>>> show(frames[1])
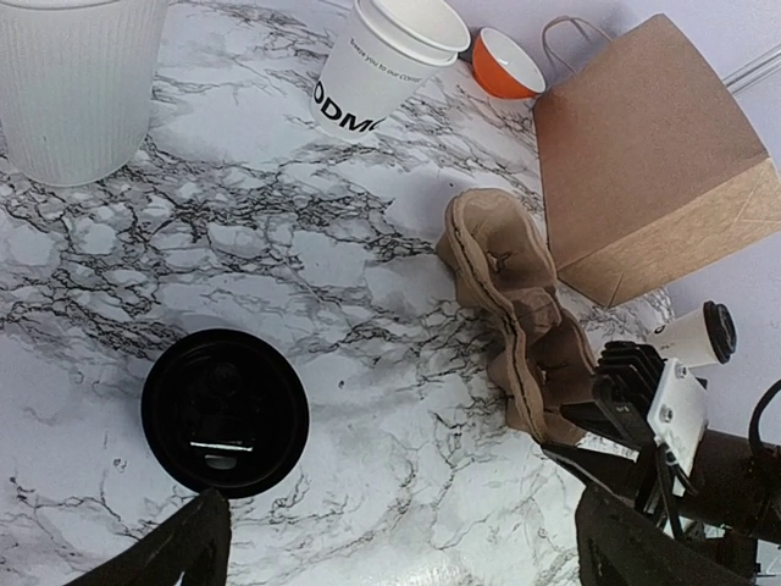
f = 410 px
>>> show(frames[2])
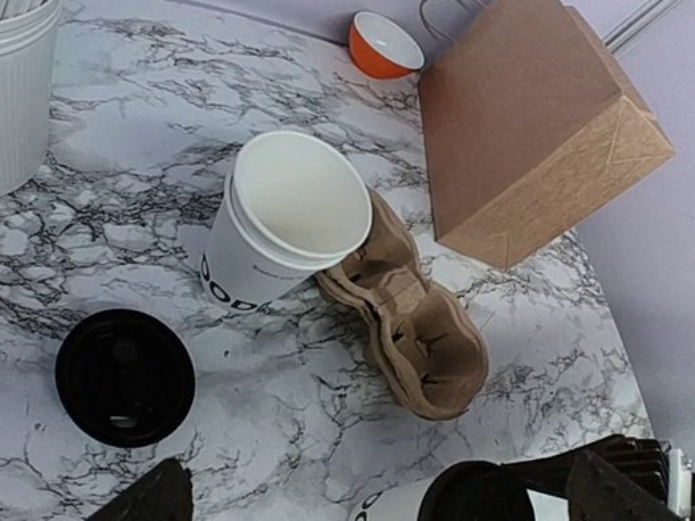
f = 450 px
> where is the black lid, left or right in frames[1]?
left
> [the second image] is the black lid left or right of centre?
left
